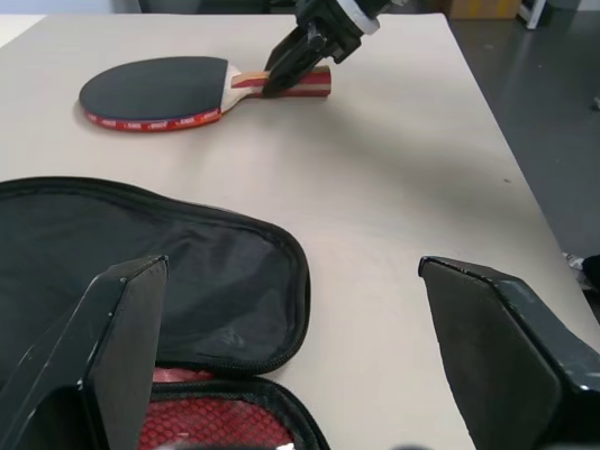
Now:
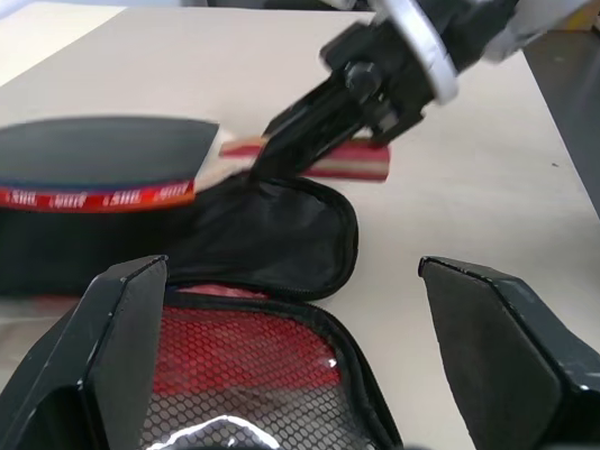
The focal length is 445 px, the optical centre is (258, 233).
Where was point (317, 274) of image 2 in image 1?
[267, 337]
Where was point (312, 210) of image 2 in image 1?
[258, 254]
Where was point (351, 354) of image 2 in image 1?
[311, 438]
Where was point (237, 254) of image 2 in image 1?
[176, 318]
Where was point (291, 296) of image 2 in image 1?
[239, 371]
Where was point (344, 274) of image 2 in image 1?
[298, 334]
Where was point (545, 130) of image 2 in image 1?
[492, 141]
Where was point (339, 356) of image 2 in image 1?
[298, 442]
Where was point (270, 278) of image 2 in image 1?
[214, 349]
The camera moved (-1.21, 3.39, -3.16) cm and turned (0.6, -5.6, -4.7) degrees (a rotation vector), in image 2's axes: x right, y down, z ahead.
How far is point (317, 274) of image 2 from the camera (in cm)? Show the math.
Same point in image 1: (267, 337)
Lens distortion: small
Without the rotation = (267, 337) rotated by (-0.6, 5.6, 4.7) degrees = (302, 345)
Parallax in y = 345 - 274 = 71 px
Pixels from centre = 345 - 233 = 112 px
Depth = (focal length × move down - pixels from centre × move ahead) / parallax = (445 × 3.39 - 112 × (-3.16)) / 71 = (1508.55 - (-353.92)) / 71 = 1862.47 / 71 = 26.2 cm
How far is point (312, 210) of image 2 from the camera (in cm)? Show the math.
Same point in image 1: (258, 254)
Lens distortion: small
Without the rotation = (258, 254) rotated by (-0.6, 5.6, 4.7) degrees = (300, 260)
Parallax in y = 260 - 210 = 50 px
Pixels from centre = 260 - 233 = 27 px
Depth = (focal length × move down - pixels from centre × move ahead) / parallax = (445 × 3.39 - 27 × (-3.16)) / 50 = (1508.55 - (-85.32)) / 50 = 1593.87 / 50 = 31.9 cm
